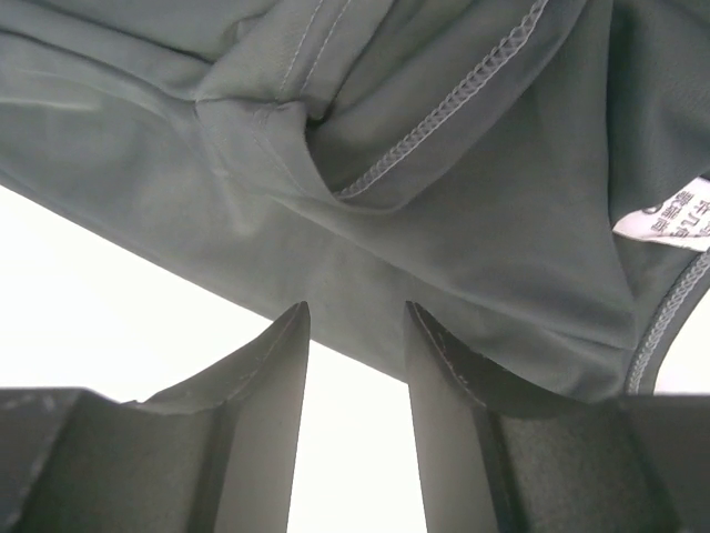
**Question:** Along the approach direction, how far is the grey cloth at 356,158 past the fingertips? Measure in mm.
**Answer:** 54 mm

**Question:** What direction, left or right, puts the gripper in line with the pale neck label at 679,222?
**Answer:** right

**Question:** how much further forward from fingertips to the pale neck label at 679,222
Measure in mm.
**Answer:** 19 mm

